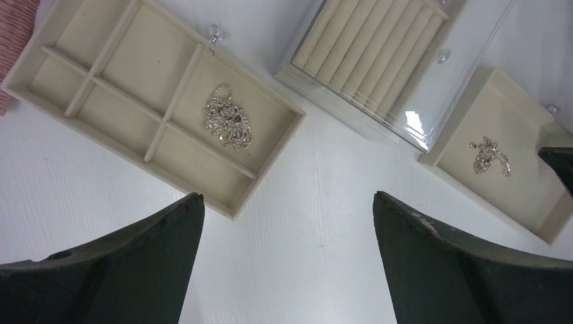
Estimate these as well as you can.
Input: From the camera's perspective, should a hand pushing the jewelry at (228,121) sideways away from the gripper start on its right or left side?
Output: right
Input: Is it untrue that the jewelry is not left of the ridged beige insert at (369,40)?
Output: yes
